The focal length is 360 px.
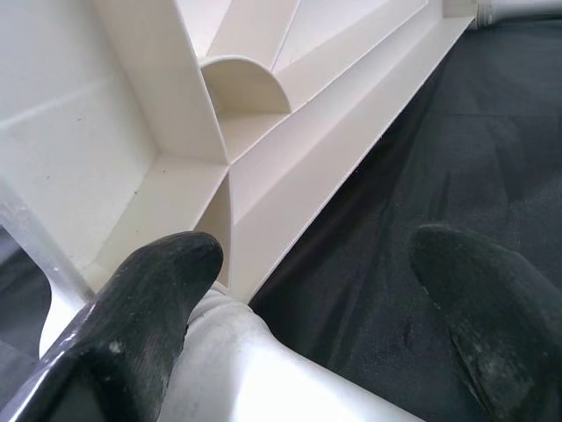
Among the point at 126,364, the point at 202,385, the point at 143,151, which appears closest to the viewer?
the point at 126,364

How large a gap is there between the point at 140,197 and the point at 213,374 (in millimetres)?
58

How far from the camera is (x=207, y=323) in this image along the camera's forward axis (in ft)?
0.327

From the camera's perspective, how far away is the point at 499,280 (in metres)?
0.070

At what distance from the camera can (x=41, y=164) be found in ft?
0.281

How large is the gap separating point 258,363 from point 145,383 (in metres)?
0.035

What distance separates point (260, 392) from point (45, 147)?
8.4 cm

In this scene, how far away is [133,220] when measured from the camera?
10.9 centimetres

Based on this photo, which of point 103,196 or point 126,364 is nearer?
point 126,364

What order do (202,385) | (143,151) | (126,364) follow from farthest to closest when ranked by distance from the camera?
(143,151), (202,385), (126,364)

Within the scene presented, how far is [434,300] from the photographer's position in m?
0.087

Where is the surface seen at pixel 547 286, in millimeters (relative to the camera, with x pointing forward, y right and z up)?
(64, 48, -14)

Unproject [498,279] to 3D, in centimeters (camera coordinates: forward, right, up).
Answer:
(7.0, 4.3, -1.4)

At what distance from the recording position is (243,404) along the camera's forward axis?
8.6cm

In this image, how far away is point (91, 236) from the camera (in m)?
0.098

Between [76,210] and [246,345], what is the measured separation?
0.191 ft

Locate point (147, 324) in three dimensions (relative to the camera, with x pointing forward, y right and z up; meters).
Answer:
(0.062, -0.024, -0.021)

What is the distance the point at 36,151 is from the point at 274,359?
8.0 centimetres

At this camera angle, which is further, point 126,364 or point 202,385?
point 202,385

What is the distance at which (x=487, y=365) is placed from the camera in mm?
68

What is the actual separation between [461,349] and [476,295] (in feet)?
0.047

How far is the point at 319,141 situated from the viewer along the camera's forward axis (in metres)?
0.215

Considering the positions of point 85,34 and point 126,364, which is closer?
point 126,364
